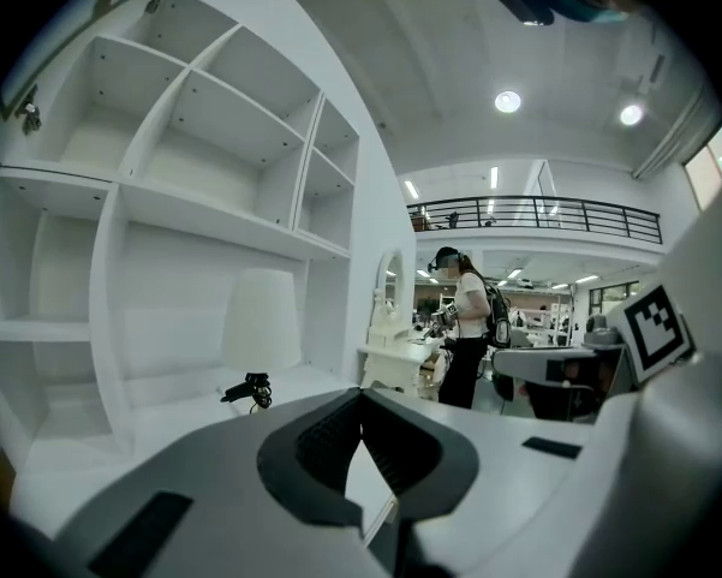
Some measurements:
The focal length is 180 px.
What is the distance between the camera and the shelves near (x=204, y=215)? Approx. 294 mm
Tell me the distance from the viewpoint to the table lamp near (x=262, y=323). Approx. 254 mm
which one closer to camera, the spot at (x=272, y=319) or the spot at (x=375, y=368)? The spot at (x=272, y=319)
